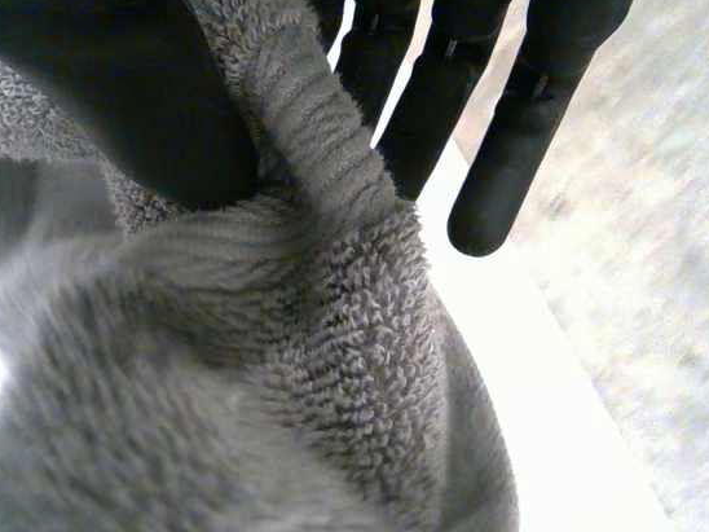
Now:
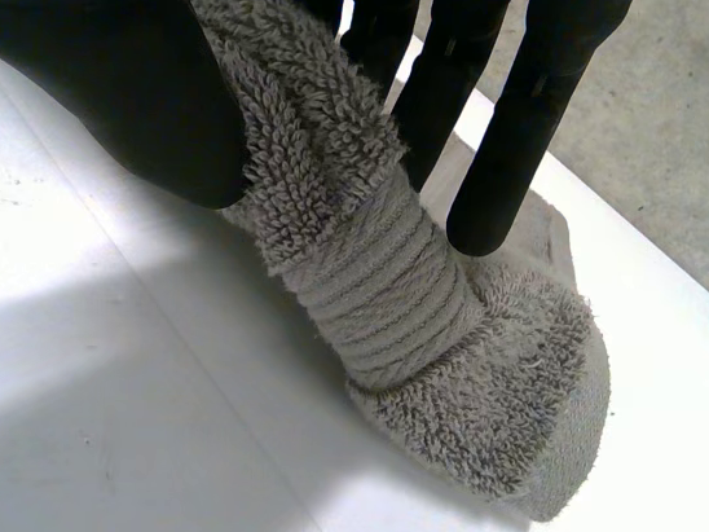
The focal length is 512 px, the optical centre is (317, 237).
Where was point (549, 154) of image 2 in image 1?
[535, 296]
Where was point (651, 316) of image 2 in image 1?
[542, 505]
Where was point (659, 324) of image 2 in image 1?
[546, 514]
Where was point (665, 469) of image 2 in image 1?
out of view
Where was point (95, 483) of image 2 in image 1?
out of view
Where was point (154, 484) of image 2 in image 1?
out of view
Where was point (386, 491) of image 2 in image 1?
out of view
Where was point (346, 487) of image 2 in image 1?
out of view
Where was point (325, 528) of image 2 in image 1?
out of view
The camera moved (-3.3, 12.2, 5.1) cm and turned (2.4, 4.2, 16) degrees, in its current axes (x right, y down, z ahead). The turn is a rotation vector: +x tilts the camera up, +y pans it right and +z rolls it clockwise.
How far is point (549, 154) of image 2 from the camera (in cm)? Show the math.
Same point in image 1: (535, 296)
Lens distortion: small
Without the rotation = (535, 296) rotated by (-2.4, -4.2, -16) degrees = (503, 260)
Disparity in y = 260 - 154 = 106 px
Pixels from centre = 260 - 237 = 23 px
Depth = (focal length * move down - pixels from centre * move ahead) / disparity = (512 * 12.2 - 23 * 5.1) / 106 = (6246.4 - 117.3) / 106 = 6129.1 / 106 = 57.8 cm
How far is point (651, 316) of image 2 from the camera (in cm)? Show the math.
Same point in image 1: (542, 505)
Lens distortion: small
Without the rotation = (542, 505) rotated by (-2.4, -4.2, -16) degrees = (569, 456)
Disparity in y = 456 - 316 = 140 px
Pixels from centre = 456 - 237 = 219 px
Depth = (focal length * move down - pixels from centre * move ahead) / disparity = (512 * 12.2 - 219 * 5.1) / 140 = (6246.4 - 1116.9) / 140 = 5129.5 / 140 = 36.6 cm
